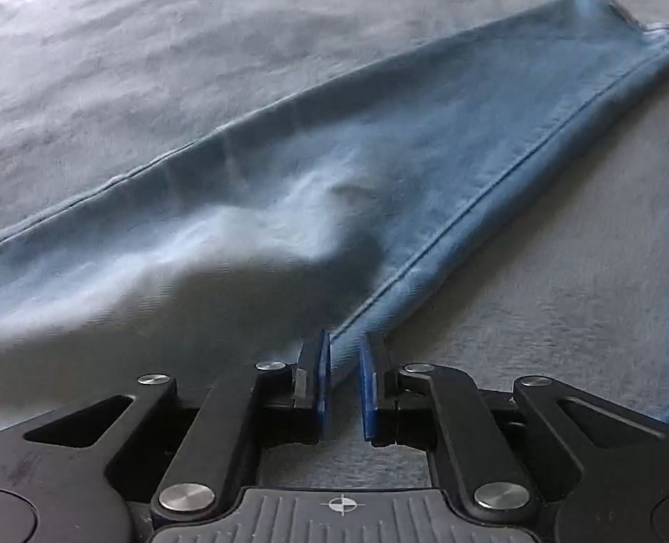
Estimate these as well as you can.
**Work out how far the point at (311, 79) is from the camera's viewpoint. In millimeters, please.**
Somewhere near 327 mm.

**Work out how far the grey-blue bed cover @ (129, 20) is from the camera's viewpoint. In millimeters, please.**
Somewhere near 402 mm.

**Work out how far the light blue jeans @ (271, 205) is from the camera's viewpoint. In millimeters, please.**
Somewhere near 253 mm.

